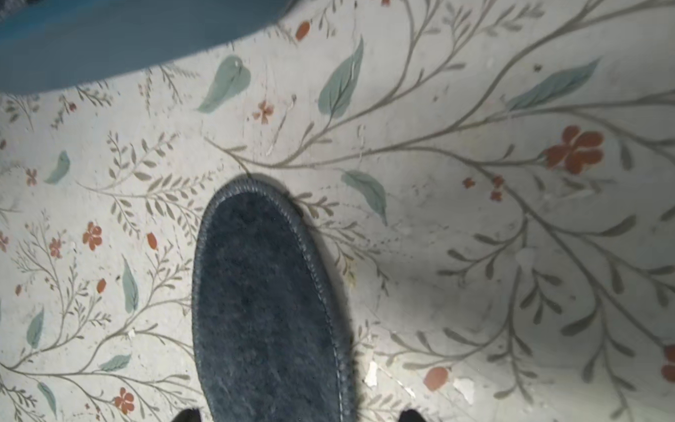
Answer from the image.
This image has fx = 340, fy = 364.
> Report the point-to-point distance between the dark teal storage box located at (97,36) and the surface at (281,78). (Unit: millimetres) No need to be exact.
Measured in 3D, the distance from the dark teal storage box located at (97,36) to the surface at (281,78) is 75 millimeters.
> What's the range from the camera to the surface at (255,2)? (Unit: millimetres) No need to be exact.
The distance between the lens and the surface at (255,2) is 133 millimeters.
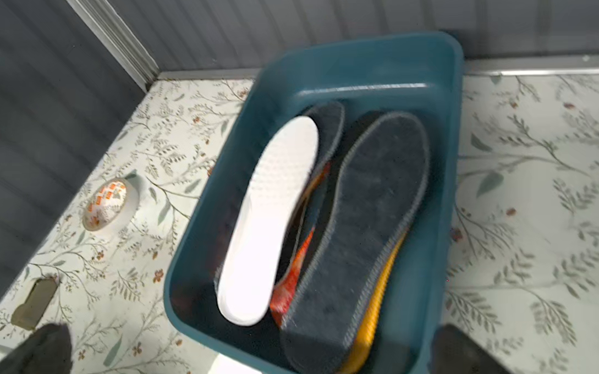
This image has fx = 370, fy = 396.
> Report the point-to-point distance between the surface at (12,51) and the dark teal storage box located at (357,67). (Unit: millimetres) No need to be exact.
Measured in 3D, the distance from the surface at (12,51) to the dark teal storage box located at (357,67) is 589 millimeters.
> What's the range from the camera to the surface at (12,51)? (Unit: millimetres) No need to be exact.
The distance between the lens and the surface at (12,51) is 567 millimeters.
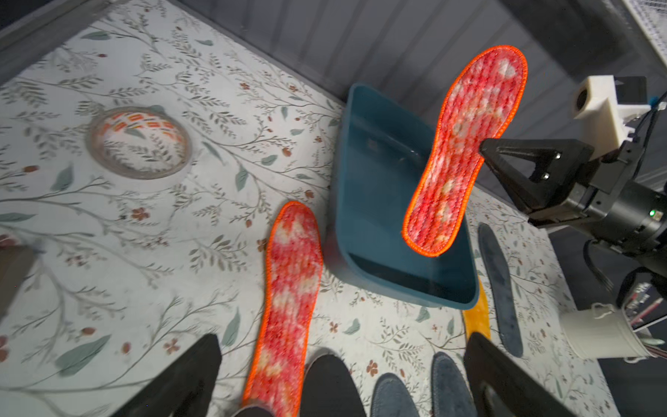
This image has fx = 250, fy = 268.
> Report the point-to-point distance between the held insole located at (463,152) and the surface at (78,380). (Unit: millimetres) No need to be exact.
Measured in 3D, the distance from the held insole located at (463,152) to the surface at (78,380) is 380 millimeters.
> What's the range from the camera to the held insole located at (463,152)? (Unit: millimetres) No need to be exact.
The distance between the lens and the held insole located at (463,152) is 259 millimeters.
